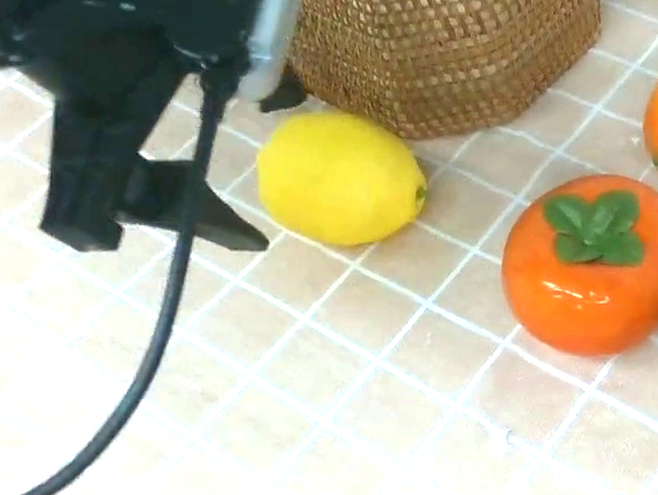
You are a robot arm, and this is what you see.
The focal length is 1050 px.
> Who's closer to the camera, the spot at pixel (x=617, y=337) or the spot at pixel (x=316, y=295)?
the spot at pixel (x=617, y=337)
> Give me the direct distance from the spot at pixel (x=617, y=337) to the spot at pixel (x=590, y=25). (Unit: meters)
0.225 m
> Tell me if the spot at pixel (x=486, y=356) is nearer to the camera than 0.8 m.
yes
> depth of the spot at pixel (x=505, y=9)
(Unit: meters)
0.527 m
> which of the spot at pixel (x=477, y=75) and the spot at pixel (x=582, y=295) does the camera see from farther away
the spot at pixel (x=477, y=75)
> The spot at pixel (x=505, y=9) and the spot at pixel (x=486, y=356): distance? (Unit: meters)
0.174 m
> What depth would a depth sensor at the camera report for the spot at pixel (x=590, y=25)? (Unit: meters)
0.600 m
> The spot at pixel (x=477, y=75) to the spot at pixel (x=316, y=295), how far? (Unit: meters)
0.141 m
